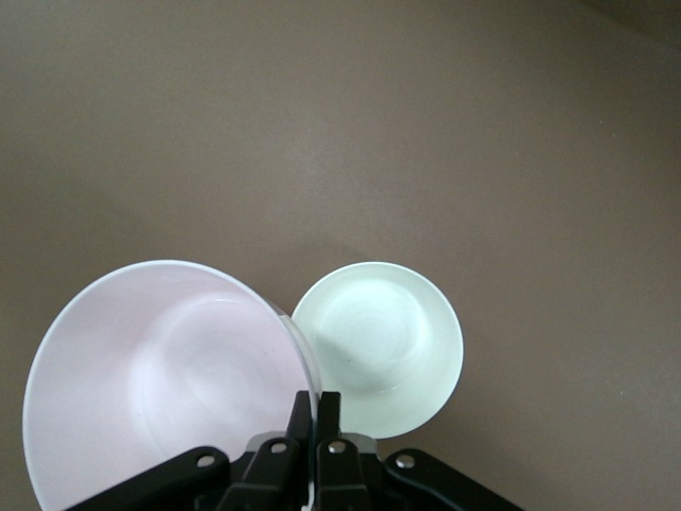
So which is further, the pale pink bowl at pixel column 160, row 373 or the spot at column 167, row 247? Return JSON.
=> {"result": "spot at column 167, row 247"}
How far does the white bowl at pixel column 383, row 346 sit from the pale pink bowl at pixel column 160, row 373? Answer in millimetres. Return JSON.
=> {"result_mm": 163}
Looking at this photo, what's the depth of the spot at column 443, row 184? Answer in millimetres. Return JSON.
=> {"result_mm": 318}
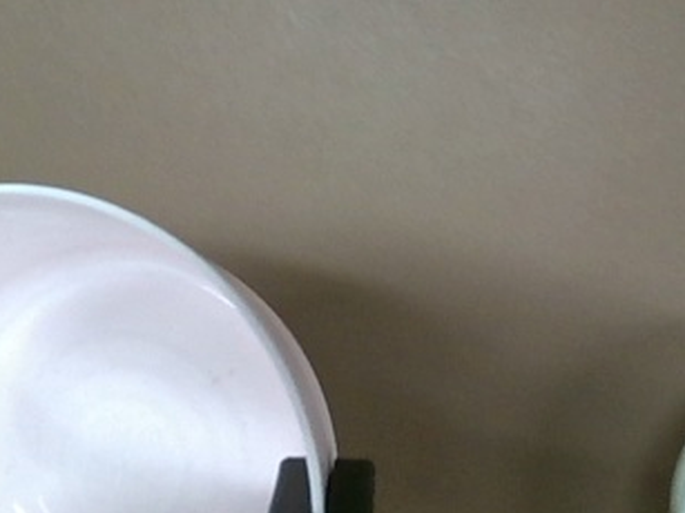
So which is further, the spot at column 637, row 286 or the spot at column 371, row 478? Return JSON.
=> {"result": "spot at column 637, row 286"}
How far does the spot at column 74, row 409 sit from the spot at column 659, row 409? Answer in millimetres. Return JSON.
=> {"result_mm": 198}
Looking at this photo, what's the depth of the spot at column 487, row 295? Answer in millimetres. Return JSON.
=> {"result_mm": 303}
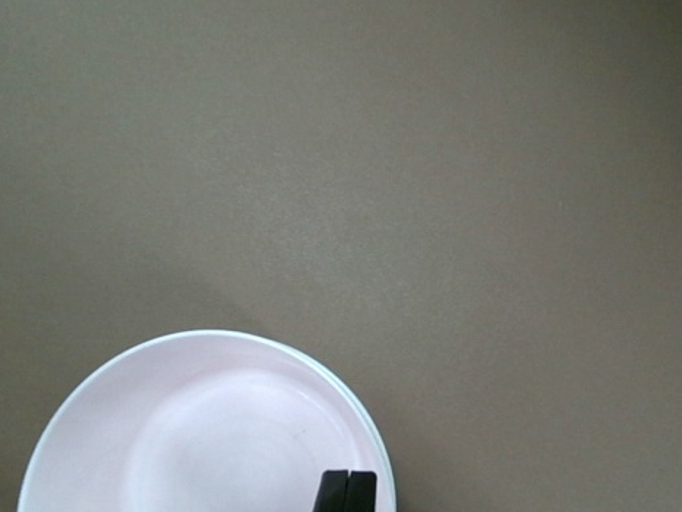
So which is further, the spot at column 414, row 29 or the pale pink bowl at pixel column 191, row 467? Return JSON.
=> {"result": "spot at column 414, row 29"}
How far does the spot at column 258, row 228 sit from the pale pink bowl at pixel column 191, row 467? Answer in millimetres. Return JSON.
=> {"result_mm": 101}
Looking at this photo, what's the depth of the spot at column 337, row 26? Answer in millimetres. Return JSON.
=> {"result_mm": 264}
